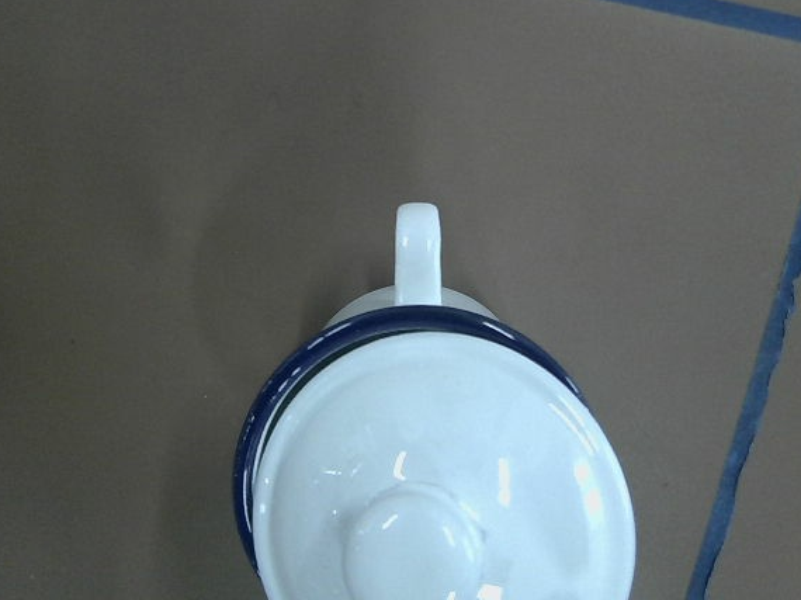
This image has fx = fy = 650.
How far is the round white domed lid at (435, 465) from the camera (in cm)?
16.8
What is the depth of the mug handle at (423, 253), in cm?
20.2
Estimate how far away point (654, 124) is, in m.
0.273
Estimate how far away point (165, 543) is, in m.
0.297
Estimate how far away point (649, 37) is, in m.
0.269
